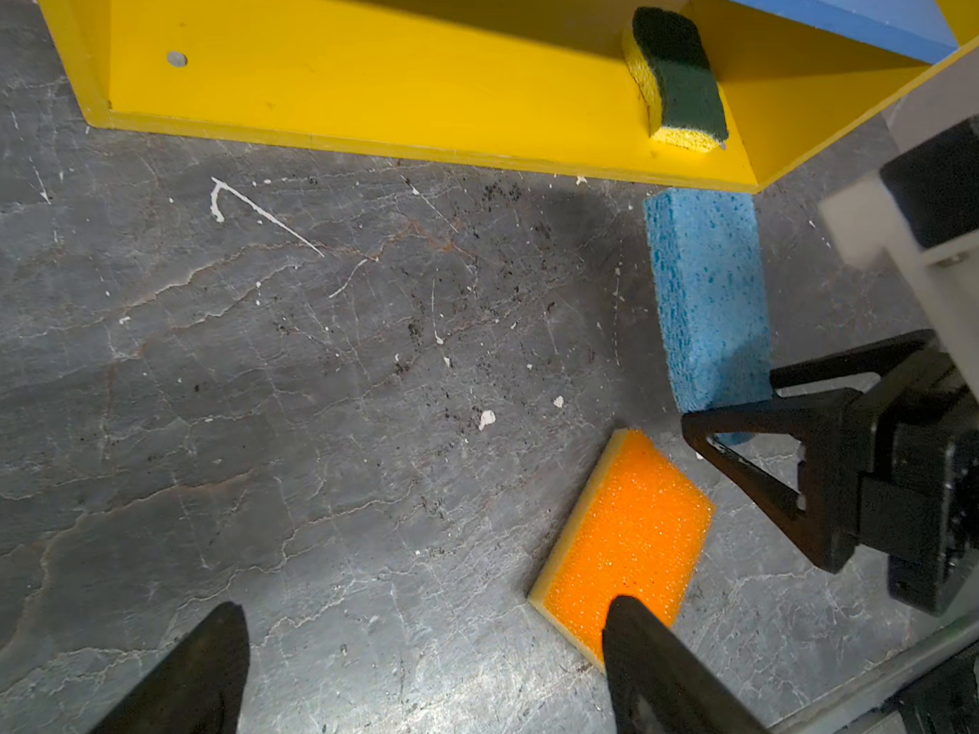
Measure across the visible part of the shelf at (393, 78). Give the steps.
Actual size ≈ 51.9 cm
Edges: (69, 78), (928, 78)
Apparent size = 928 − 69 = 859 px
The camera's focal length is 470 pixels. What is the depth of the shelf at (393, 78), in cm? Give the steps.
Depth = focal length × actual size ÷ apparent size = 470 × 51.9 ÷ 859 = 28.4 cm
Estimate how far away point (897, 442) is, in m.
0.154
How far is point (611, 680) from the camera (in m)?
0.096
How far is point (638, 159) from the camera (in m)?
0.370
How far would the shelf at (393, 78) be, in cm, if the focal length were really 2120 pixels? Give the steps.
Depth = focal length × actual size ÷ apparent size = 2120 × 51.9 ÷ 859 = 128.1 cm
